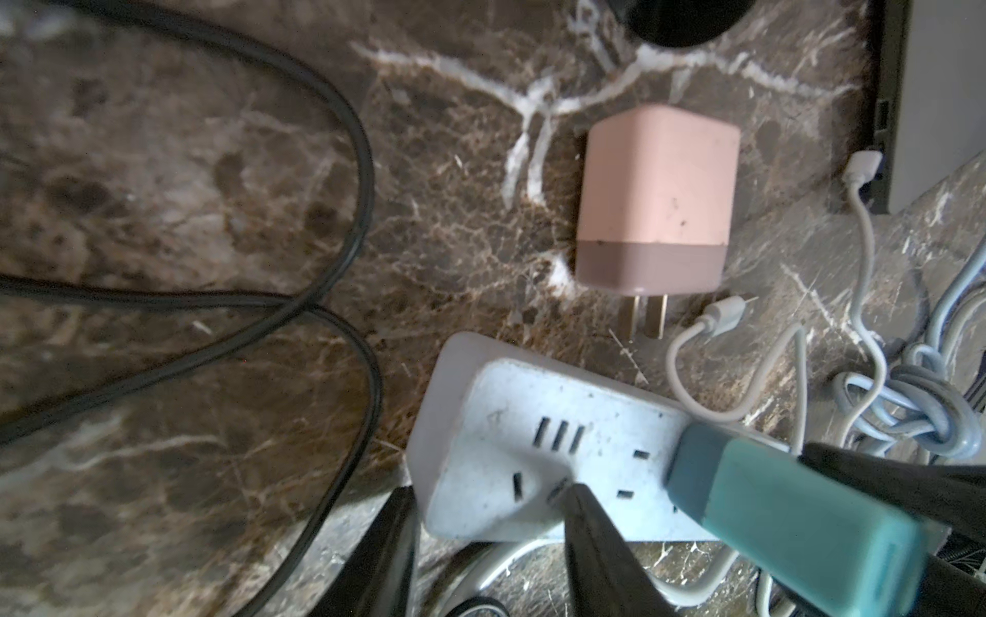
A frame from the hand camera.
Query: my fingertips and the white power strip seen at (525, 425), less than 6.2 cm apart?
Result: Yes.
